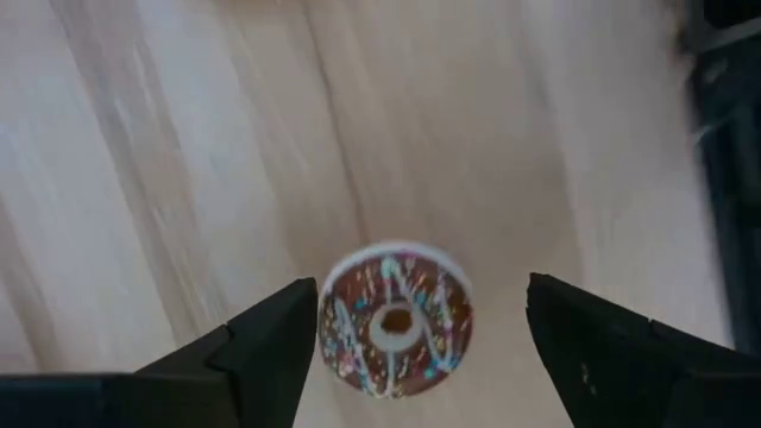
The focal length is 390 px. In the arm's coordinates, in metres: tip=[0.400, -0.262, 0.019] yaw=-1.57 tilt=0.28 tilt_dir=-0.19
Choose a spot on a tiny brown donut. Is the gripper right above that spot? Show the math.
Tiny brown donut: at (395, 328)
Where the gripper would land: (418, 283)
Gap right in the image ≈ -0.007 m
Gap up in the image ≈ -0.015 m
Image right, in the arm's axes = (cos(yaw), sin(yaw)) = (cos(-1.57), sin(-1.57)) = (0.001, -1.000)
Image up, in the arm's axes = (-sin(yaw), cos(yaw)) = (1.000, 0.001)
Move = gap right × image right + gap up × image up = -0.007 × (0.001, -1.000) + (-0.015) × (1.000, 0.001) = (-0.015, 0.007) m
Goal = tip + move = (0.400, -0.262) + (-0.015, 0.007) = (0.385, -0.255) m
Length of the move = √((-0.015)² + 0.007²) = 0.017 m
Lined up (within 0.02 m)? 0.017 < 0.02, so yes
